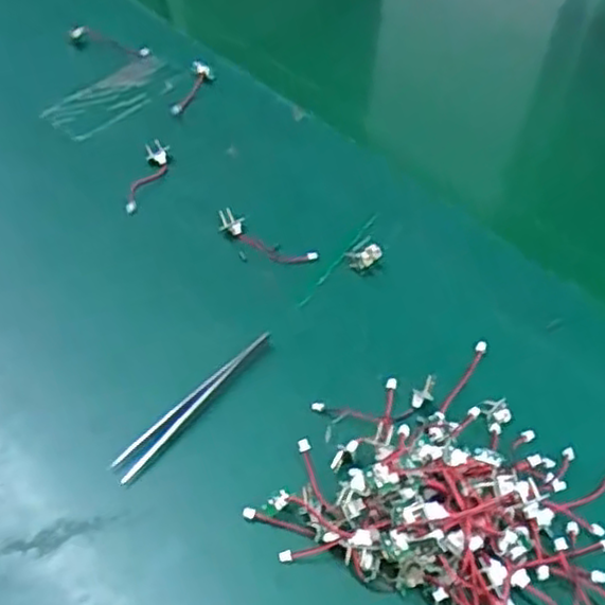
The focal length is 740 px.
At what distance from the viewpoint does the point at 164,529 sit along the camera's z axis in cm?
31.1

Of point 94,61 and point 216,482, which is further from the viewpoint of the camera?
point 94,61

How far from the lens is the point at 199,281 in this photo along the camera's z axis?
43.3 centimetres

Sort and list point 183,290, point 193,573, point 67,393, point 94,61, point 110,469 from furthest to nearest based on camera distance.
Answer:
point 94,61 → point 183,290 → point 67,393 → point 110,469 → point 193,573

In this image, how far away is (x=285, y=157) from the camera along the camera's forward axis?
513 mm

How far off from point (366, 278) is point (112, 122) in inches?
9.01

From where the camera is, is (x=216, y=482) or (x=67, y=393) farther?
(x=67, y=393)

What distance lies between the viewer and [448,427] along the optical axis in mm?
344

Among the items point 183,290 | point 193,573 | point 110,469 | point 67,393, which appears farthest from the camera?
point 183,290

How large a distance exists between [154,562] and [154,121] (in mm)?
336

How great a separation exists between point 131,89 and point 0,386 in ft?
0.90

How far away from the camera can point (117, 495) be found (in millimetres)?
321

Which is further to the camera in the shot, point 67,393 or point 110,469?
point 67,393

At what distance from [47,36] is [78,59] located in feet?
0.15

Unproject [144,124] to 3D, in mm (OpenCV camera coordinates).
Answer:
(-111, -121, 535)

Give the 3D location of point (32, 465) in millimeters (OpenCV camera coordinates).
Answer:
(-127, 76, 333)

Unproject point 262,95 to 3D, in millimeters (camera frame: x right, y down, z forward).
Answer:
(-30, -142, 552)

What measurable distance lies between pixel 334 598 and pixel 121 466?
0.11 m

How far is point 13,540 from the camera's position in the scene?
303 millimetres

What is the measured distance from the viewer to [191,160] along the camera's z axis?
1.668ft

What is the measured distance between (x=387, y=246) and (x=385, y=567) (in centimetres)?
20.8

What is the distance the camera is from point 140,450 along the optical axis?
0.33 meters

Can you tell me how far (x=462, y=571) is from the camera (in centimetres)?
28.4
